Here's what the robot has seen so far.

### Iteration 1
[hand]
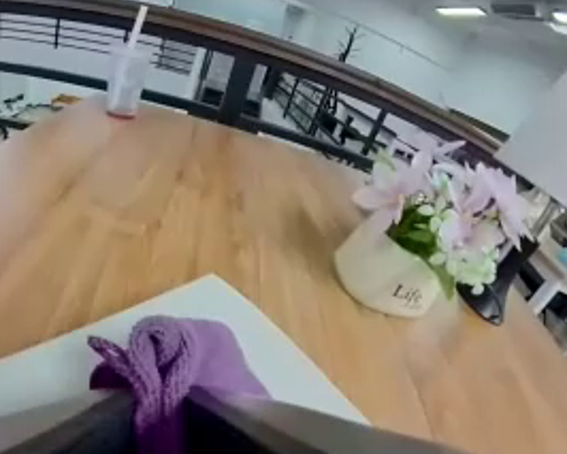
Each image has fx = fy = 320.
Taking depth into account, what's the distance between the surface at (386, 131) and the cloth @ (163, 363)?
Somewhere around 2809 mm.

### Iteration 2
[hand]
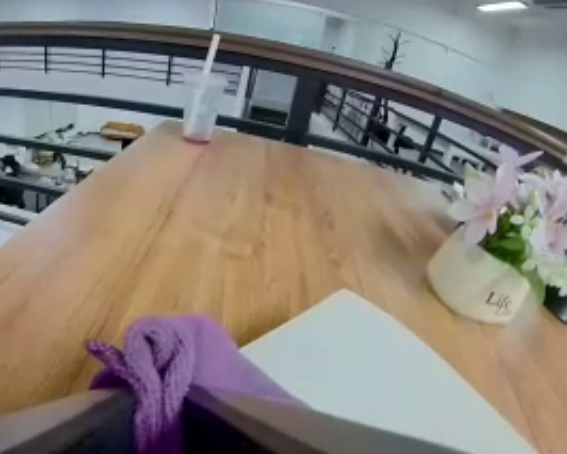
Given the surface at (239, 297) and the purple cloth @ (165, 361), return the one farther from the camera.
My answer is the surface at (239, 297).
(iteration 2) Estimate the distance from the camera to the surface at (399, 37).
The camera is 5229 mm from the surface at (399, 37).
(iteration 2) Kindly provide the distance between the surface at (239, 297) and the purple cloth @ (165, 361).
209 mm or so.
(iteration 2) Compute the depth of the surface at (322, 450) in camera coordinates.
Roughly 70 mm.
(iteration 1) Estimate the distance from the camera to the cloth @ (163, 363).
I'd estimate 95 mm.
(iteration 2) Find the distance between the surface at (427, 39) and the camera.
The depth is 5346 mm.
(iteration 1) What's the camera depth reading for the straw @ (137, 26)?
Estimated at 505 mm.
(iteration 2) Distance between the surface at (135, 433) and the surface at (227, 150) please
Roughly 633 mm in a straight line.
